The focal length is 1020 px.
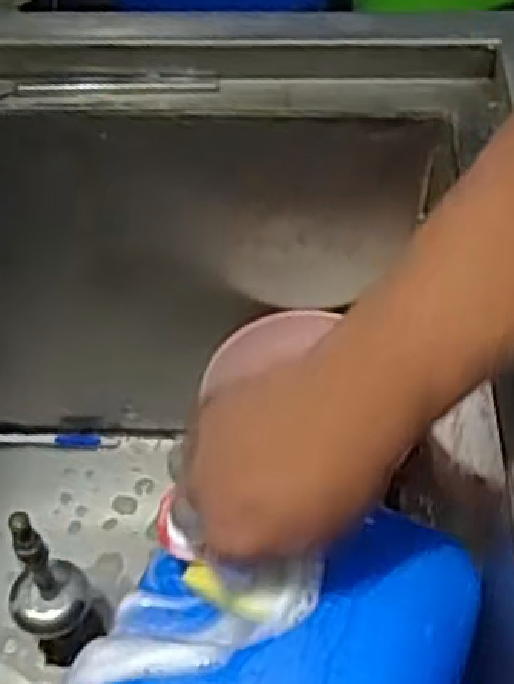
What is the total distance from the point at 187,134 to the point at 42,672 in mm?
458

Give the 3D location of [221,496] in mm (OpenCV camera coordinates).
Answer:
(-14, 63, 423)

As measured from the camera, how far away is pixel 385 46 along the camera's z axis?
581 mm

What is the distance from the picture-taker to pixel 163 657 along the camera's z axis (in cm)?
46.9

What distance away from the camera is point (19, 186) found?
650 millimetres

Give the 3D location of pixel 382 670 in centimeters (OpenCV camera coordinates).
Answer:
(5.8, 15.0, 46.8)

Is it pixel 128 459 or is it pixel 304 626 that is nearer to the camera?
pixel 304 626

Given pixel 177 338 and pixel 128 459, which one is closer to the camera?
pixel 177 338

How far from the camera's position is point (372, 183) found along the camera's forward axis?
0.63 metres

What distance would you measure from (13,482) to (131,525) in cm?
11.5

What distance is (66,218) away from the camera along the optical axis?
0.69 m

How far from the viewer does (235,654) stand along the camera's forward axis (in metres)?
0.47

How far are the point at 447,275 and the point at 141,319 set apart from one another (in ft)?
1.55

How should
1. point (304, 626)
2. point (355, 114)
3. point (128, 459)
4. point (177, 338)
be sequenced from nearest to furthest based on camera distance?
point (304, 626), point (355, 114), point (177, 338), point (128, 459)

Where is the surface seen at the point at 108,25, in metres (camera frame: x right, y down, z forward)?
(-0.085, -0.182, 0.581)

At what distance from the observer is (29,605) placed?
73.8 cm

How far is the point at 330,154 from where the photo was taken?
608 millimetres

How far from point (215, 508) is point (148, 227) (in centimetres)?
31.1

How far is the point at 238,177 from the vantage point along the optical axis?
635 millimetres

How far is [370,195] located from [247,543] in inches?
11.34

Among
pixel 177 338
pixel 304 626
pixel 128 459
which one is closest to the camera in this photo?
pixel 304 626

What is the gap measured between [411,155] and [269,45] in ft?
0.36
